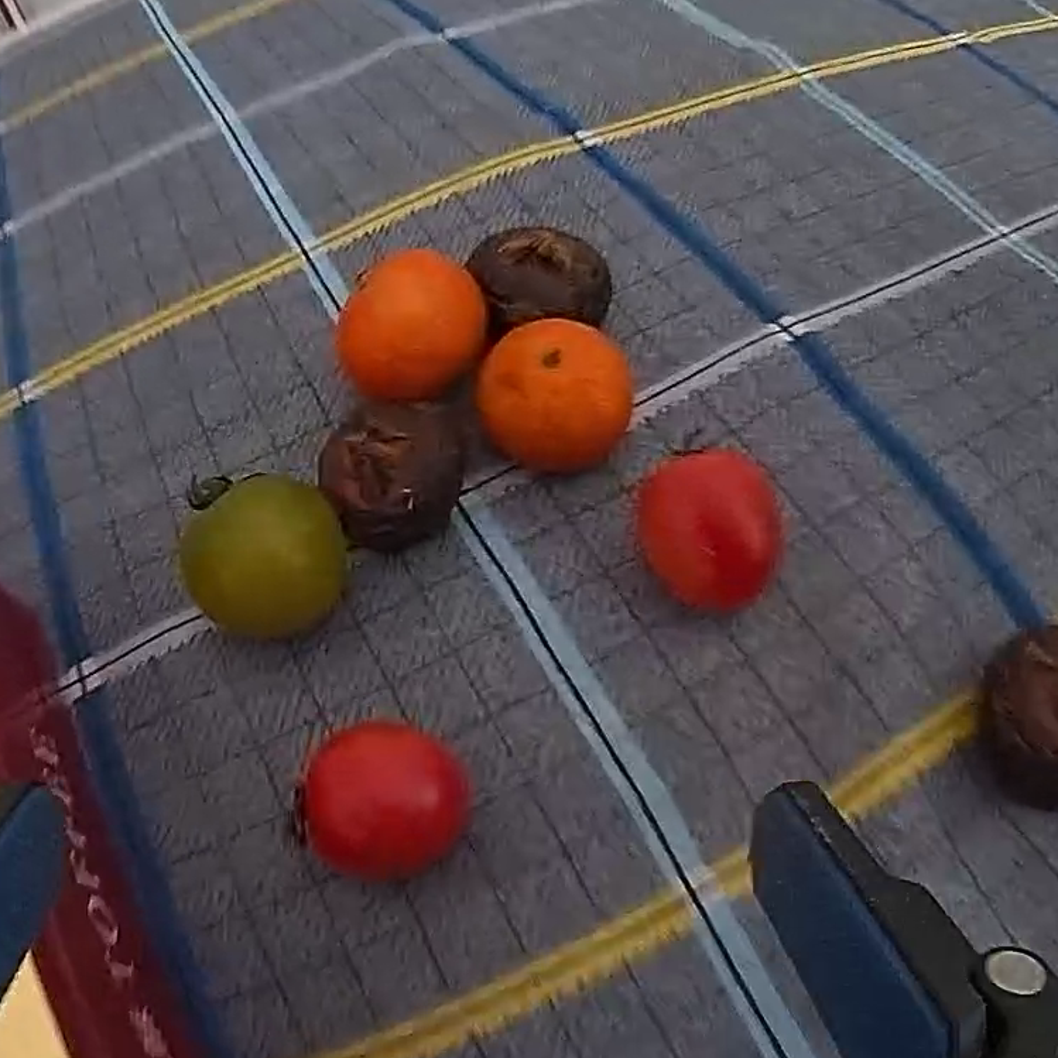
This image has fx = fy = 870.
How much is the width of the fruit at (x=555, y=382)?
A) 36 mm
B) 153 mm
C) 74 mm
A)
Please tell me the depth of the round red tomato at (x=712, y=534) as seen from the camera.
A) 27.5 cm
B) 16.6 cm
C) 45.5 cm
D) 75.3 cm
B)
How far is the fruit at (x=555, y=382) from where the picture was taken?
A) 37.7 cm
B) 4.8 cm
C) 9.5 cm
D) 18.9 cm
D)
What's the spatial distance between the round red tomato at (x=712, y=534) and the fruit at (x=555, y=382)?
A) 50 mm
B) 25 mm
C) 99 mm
A)
